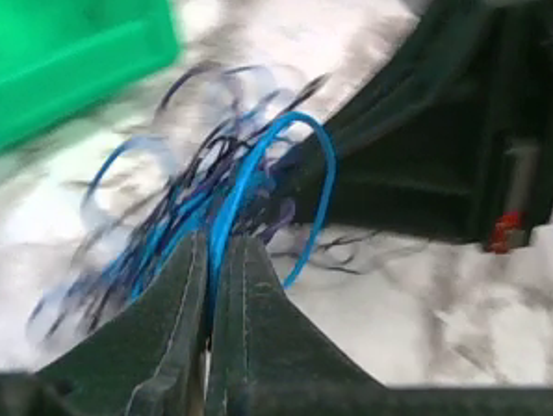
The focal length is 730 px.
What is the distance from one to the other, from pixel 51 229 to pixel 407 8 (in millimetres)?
323

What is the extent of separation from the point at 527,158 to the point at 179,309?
0.174m

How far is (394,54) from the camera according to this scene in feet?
0.883

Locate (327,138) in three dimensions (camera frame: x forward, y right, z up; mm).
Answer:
(271, 19, 26)

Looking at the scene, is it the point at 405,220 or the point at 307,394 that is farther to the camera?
the point at 405,220

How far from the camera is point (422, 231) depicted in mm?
280

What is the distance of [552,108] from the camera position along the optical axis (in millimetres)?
230

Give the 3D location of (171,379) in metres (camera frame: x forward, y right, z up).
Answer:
(0.077, -0.011, -0.018)

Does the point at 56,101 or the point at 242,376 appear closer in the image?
the point at 242,376

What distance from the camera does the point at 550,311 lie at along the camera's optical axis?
41.2 cm

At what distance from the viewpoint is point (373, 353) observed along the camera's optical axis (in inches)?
13.81

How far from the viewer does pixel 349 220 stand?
28.1 centimetres

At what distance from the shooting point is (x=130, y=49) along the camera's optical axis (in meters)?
0.343

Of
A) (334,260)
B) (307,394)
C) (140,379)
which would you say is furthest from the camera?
(334,260)

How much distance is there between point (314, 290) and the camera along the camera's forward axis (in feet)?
1.172

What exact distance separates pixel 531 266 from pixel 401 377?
125 millimetres

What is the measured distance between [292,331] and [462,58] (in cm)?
15.8

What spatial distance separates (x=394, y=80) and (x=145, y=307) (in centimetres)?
18.1

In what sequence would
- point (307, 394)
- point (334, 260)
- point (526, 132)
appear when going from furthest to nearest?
1. point (334, 260)
2. point (526, 132)
3. point (307, 394)

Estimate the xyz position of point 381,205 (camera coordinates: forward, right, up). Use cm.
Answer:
(27.9, 4.0, 0.1)

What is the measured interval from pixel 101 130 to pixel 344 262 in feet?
0.457

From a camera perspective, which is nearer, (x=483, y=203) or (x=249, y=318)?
(x=249, y=318)

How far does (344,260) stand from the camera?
0.374m
